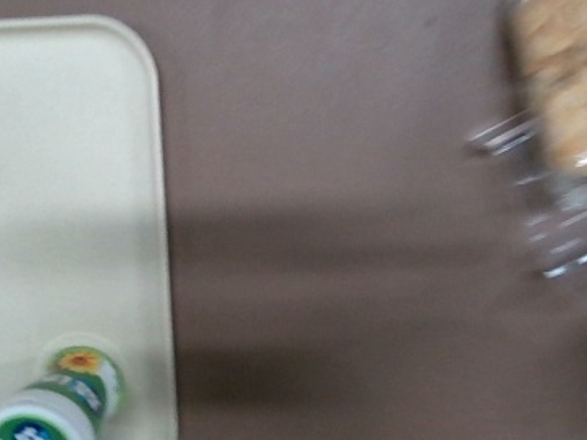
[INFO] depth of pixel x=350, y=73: 335mm
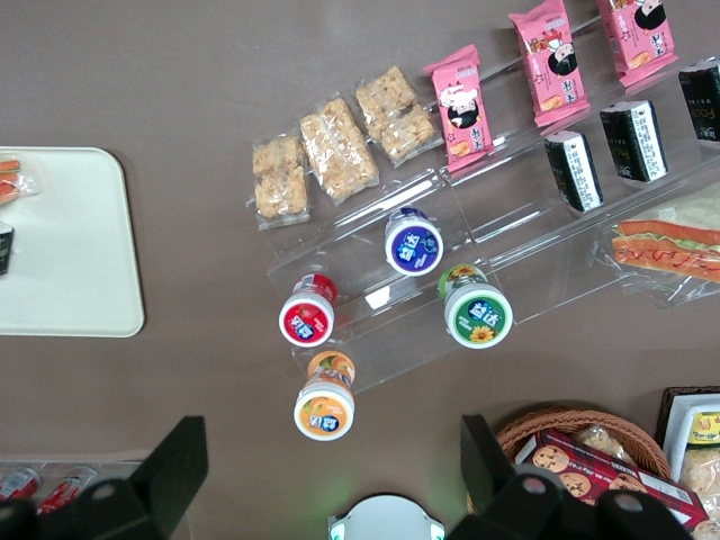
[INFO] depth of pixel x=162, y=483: 108mm
